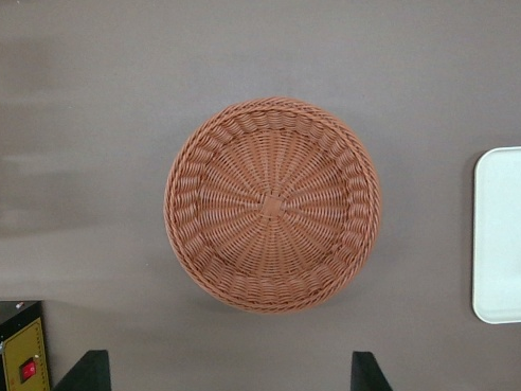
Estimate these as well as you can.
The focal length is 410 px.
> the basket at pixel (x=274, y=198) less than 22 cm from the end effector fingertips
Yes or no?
No
